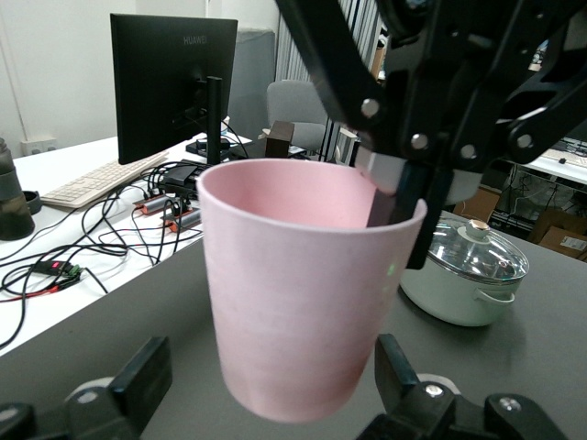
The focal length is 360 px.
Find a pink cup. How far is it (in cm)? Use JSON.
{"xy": [304, 279], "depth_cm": 10.8}
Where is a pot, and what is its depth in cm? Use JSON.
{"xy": [468, 281], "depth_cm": 66.9}
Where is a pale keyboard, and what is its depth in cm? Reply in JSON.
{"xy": [84, 190], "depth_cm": 95.2}
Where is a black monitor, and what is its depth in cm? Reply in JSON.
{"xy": [171, 60], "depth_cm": 85.5}
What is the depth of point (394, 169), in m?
0.135
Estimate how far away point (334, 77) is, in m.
0.119
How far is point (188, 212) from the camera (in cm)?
92.6
